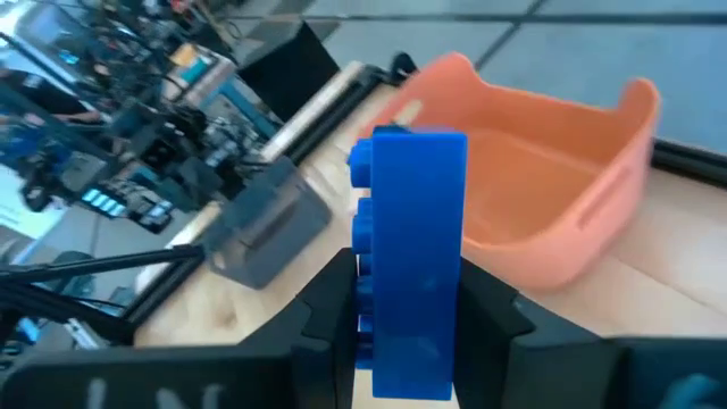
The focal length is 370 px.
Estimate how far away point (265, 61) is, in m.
2.390
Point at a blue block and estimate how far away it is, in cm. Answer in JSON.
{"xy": [415, 273], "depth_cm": 8.1}
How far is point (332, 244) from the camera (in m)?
0.537
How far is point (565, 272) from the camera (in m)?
0.297
